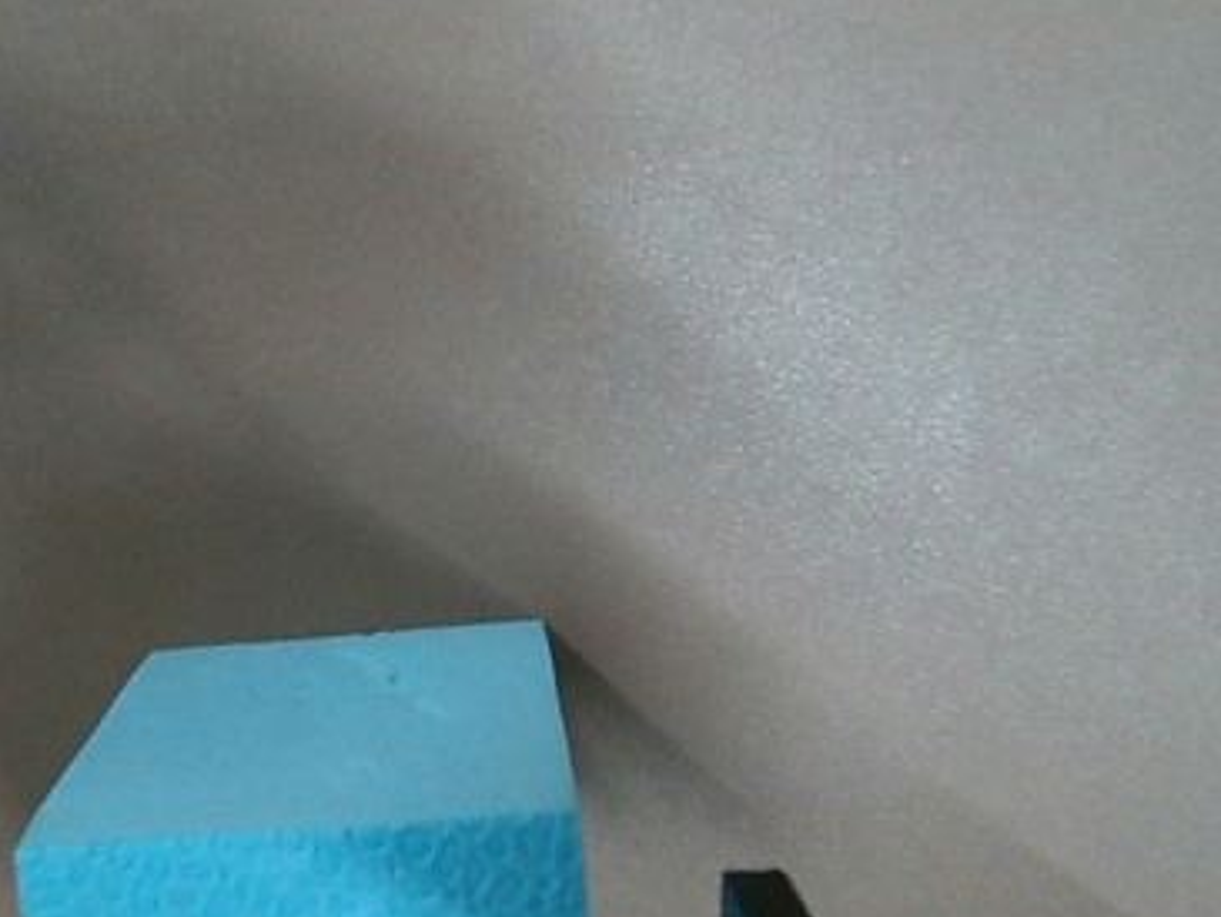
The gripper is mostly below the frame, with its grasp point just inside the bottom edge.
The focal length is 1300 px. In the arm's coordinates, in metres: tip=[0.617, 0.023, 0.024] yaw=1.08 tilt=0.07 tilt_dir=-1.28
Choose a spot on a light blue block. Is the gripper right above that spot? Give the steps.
Light blue block: at (306, 861)
Going straight down, the gripper lands at: (342, 895)
Offset right in the image: about -0.001 m
Offset up in the image: about 0.021 m
Image right, in the arm's axes = (cos(yaw), sin(yaw)) = (cos(1.08), sin(1.08)) = (0.471, 0.882)
Image up, in the arm's axes = (-sin(yaw), cos(yaw)) = (-0.882, 0.471)
Move = offset right * image right + offset up * image up = -0.001 * (0.471, 0.882) + 0.021 * (-0.882, 0.471) = (-0.019, 0.009) m
New position = tip + move = (0.617, 0.023) + (-0.019, 0.009) = (0.598, 0.032) m
Length of the move = sqrt((-0.019)^2 + 0.009^2) = 0.021 m
Lined up (within 0.02 m)? 0.021 >= 0.02, so no
